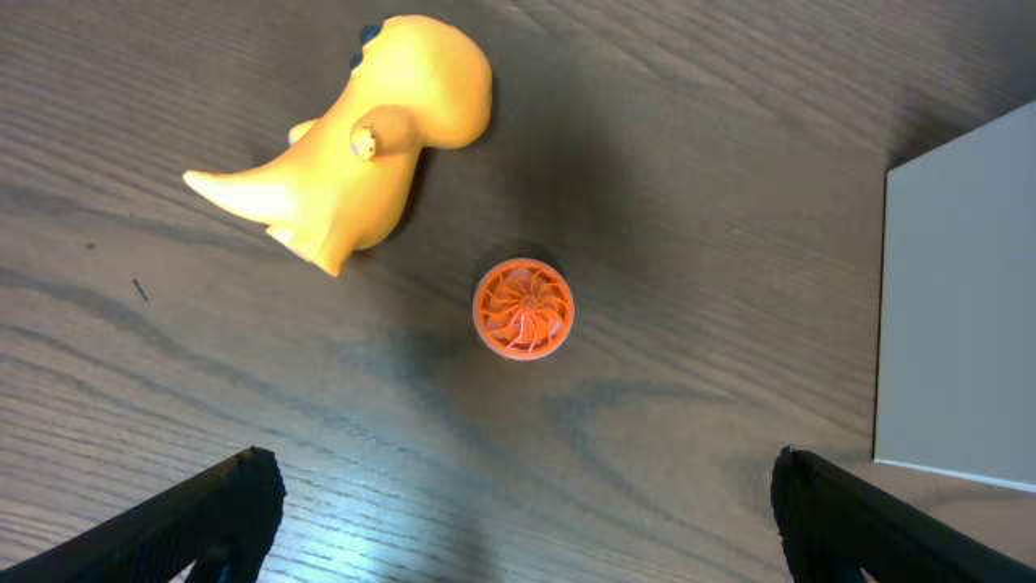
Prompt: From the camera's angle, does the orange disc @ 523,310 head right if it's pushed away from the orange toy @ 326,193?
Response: Yes

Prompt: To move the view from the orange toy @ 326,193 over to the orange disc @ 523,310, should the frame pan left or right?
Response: Right

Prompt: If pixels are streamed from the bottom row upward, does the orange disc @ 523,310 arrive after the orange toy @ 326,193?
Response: No

